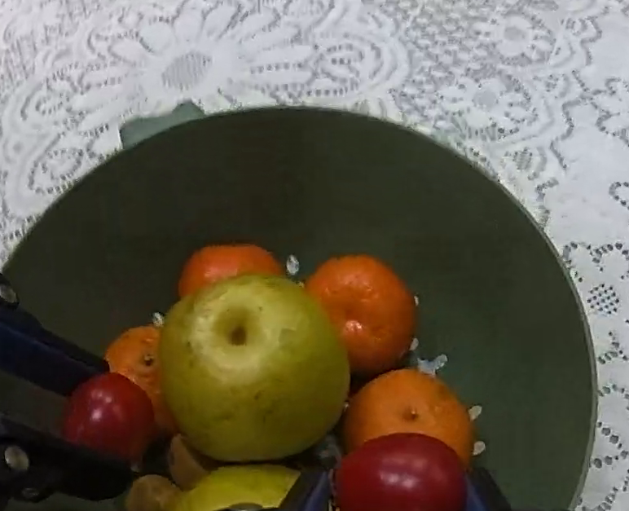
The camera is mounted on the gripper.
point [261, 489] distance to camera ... 0.176 m
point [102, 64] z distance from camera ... 0.387 m
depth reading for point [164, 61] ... 0.378 m
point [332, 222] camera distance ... 0.249 m
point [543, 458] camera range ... 0.167 m
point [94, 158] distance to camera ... 0.336 m
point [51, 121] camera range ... 0.360 m
